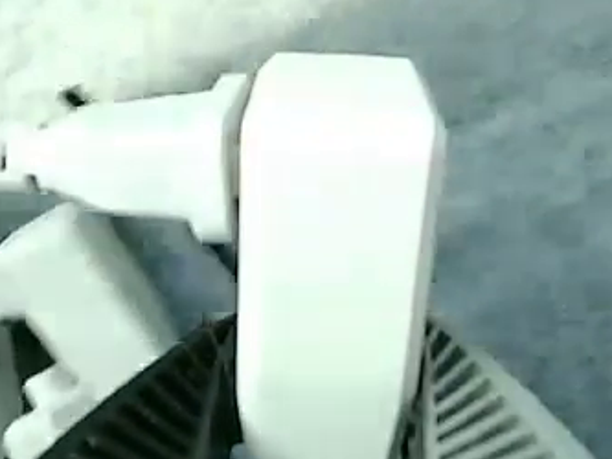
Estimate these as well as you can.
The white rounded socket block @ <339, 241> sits 99 millimeters from the camera.
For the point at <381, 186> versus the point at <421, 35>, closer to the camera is the point at <381, 186>.
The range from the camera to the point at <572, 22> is 157 millimeters.
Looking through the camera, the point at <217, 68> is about 182 millimeters away.
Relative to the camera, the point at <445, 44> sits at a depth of 165 millimeters.
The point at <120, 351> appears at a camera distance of 176 millimeters.
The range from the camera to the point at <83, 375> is 178 millimeters.
